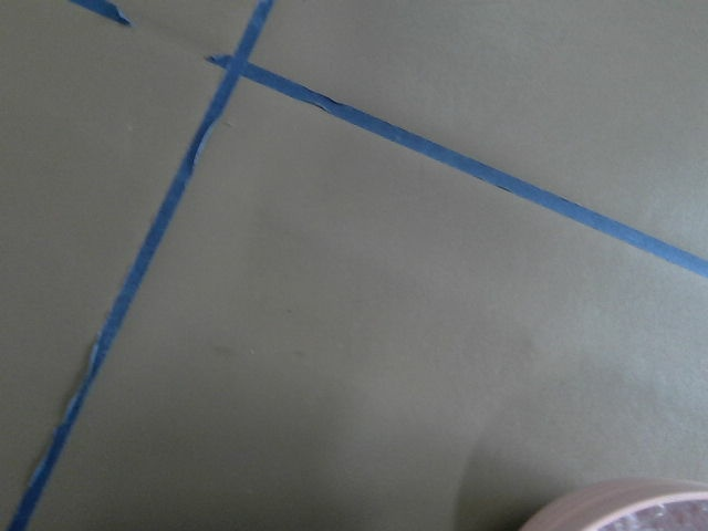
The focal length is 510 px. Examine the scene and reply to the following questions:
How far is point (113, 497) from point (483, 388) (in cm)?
24.5

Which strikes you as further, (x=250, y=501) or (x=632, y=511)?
(x=250, y=501)

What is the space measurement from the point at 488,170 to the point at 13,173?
0.306m

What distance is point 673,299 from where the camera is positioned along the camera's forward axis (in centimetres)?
33.2

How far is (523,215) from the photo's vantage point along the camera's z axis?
0.332 meters

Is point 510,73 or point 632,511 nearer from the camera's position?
point 632,511

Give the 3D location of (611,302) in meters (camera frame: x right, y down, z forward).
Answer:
(0.166, 0.025, 0.331)

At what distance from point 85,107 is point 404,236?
0.728 feet

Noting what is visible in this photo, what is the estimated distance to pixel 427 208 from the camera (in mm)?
331

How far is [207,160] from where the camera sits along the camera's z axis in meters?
0.330

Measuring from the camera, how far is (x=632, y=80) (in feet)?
1.101

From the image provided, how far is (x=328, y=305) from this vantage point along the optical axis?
1.078ft

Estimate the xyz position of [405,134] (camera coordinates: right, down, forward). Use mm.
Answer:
(33, -84, 333)

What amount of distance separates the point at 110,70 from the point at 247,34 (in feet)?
0.301

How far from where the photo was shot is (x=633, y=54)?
33.6 centimetres

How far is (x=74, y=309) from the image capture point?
326mm

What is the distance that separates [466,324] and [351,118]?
0.153 m

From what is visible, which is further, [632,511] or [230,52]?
[230,52]

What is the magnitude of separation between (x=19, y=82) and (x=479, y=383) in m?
0.356

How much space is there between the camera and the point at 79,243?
0.327 m

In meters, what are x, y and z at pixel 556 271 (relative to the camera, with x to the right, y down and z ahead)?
(0.130, 0.005, 0.331)
